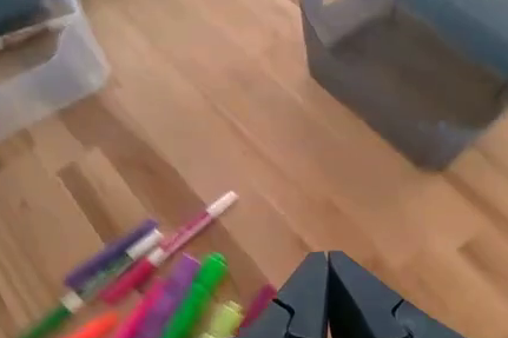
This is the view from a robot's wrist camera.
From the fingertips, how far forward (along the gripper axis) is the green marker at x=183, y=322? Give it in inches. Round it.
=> Something like 6 in.
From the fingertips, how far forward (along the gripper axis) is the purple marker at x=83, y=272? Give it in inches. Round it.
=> Something like 7 in.
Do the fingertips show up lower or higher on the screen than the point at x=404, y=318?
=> In the 2D image, the fingertips appear higher than the point at x=404, y=318.
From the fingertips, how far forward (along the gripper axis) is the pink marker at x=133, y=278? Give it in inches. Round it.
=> Something like 7 in.
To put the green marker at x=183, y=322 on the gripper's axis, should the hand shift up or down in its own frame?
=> In the gripper's frame, pointing straight at the green marker at x=183, y=322 requires the gripper to move down.
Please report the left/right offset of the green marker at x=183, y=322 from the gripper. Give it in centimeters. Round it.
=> About 9 cm to the left.
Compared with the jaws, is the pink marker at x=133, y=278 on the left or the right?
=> Left, judging by the image.
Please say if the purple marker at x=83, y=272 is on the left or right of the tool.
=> left
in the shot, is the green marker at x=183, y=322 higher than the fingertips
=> No.
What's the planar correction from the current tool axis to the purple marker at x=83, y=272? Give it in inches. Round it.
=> Shift 7 in to the left and 4 in down.
